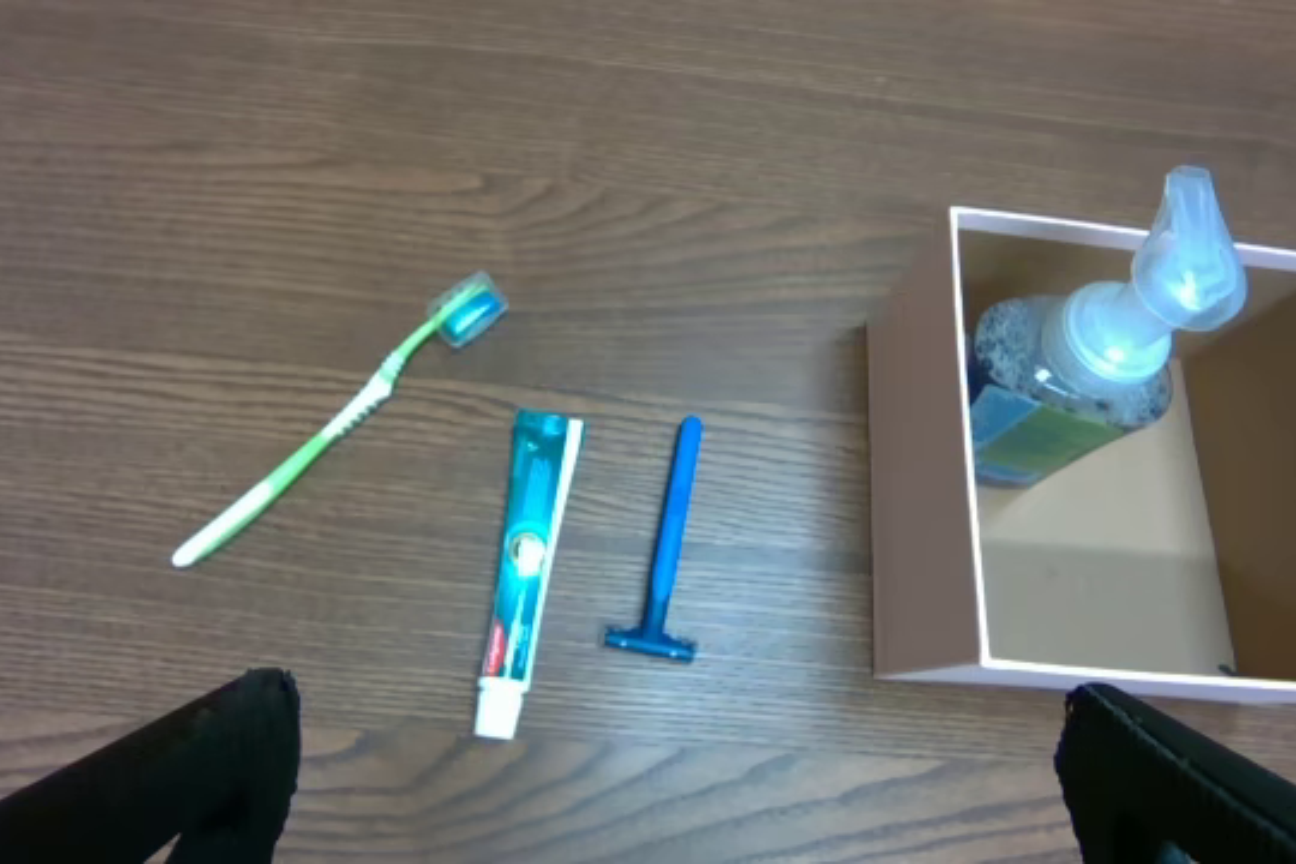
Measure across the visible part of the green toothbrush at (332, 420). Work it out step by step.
Real span ~ 18.6 cm
Edge pixels: (173, 552), (495, 286)
Span in the image = sqrt((495 - 173)**2 + (552 - 286)**2) = 418 px
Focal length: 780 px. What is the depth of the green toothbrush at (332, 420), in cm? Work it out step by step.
Depth = focal length * real span / span in the image = 780 * 18.6 / 418 = 34.7 cm
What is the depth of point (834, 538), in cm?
37.6
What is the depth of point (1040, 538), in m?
0.39
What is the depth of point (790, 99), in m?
0.47
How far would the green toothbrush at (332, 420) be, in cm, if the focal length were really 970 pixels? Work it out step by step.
Depth = focal length * real span / span in the image = 970 * 18.6 / 418 = 43.2 cm
